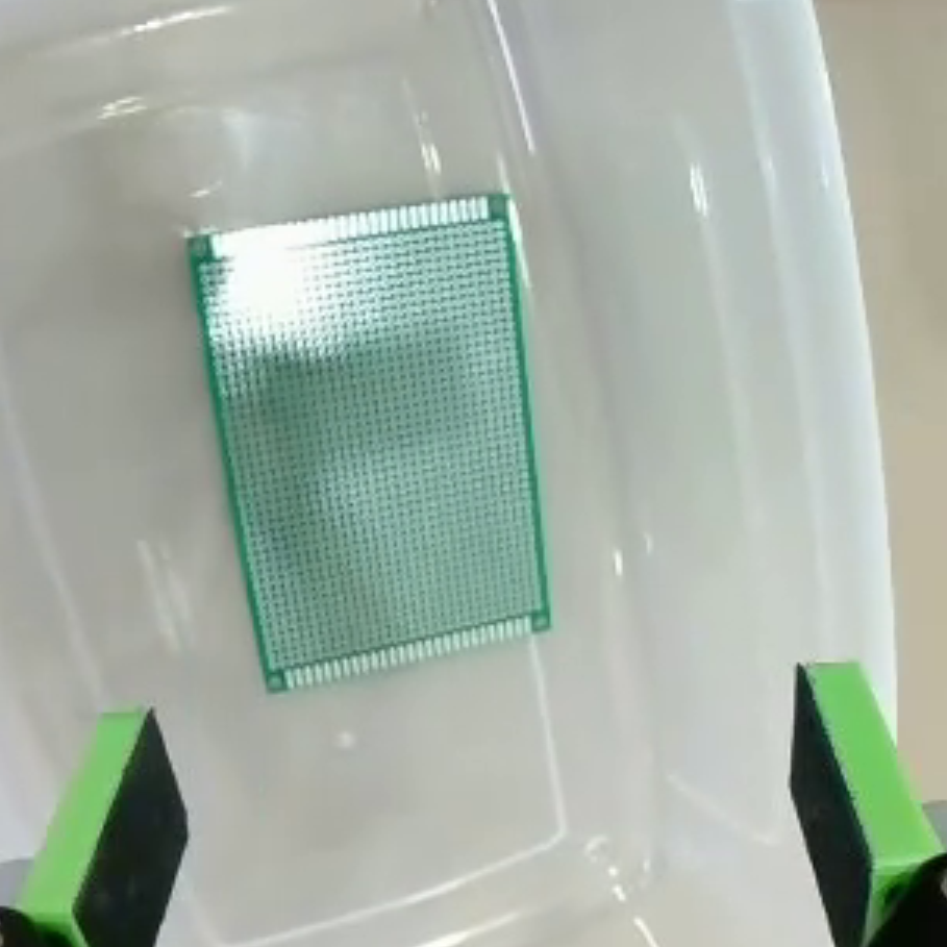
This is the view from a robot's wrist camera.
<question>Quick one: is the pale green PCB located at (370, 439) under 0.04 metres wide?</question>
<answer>No.</answer>
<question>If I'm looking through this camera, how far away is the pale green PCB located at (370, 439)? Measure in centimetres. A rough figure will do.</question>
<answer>Roughly 29 centimetres.</answer>
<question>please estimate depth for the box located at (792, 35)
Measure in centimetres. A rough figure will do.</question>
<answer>Roughly 19 centimetres.</answer>
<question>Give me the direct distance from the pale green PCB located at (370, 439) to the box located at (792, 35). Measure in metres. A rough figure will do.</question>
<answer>Roughly 0.15 metres.</answer>
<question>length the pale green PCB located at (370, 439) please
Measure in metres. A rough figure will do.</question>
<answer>Roughly 0.12 metres.</answer>
